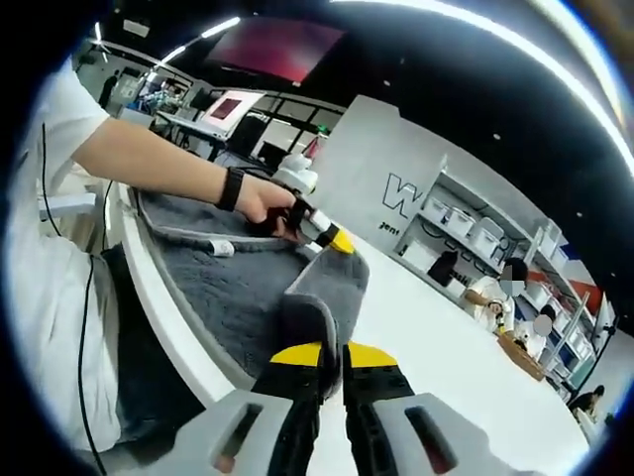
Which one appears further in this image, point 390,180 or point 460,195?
point 390,180

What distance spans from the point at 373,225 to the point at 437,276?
112.5cm

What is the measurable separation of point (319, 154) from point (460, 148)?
7.089 feet

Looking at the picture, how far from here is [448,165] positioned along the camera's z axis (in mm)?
2489

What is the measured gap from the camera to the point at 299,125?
12.556 feet

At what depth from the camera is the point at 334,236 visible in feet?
1.11

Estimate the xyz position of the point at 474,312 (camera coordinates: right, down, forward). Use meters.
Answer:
(1.082, 0.490, 1.240)

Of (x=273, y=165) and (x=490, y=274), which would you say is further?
(x=273, y=165)

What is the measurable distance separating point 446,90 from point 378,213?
194.9 centimetres

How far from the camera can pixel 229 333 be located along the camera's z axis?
13.5 cm

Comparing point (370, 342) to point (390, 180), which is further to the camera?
point (390, 180)

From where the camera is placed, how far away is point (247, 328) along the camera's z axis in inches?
5.90

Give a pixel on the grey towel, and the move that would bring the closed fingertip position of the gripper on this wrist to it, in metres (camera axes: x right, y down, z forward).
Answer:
[233,287], offset (-0.105, -0.017, 0.058)

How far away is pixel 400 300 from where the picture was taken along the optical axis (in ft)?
1.56

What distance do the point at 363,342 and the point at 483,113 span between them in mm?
2739

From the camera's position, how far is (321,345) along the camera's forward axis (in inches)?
3.99

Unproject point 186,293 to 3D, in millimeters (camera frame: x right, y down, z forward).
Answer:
(-117, 37, 140)

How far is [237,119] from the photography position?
2.060 feet
